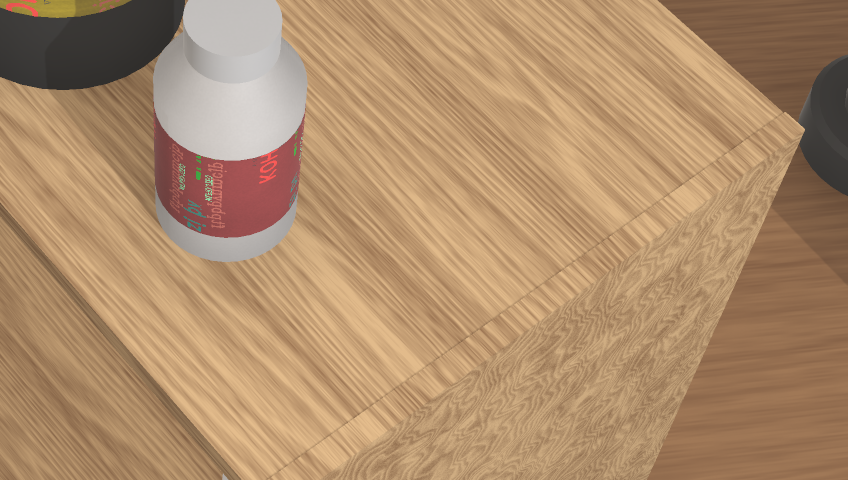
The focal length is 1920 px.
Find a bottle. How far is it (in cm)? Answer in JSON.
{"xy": [228, 130], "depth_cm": 59.1}
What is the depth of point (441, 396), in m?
0.63
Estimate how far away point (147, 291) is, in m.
0.64
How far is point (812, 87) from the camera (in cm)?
108.4
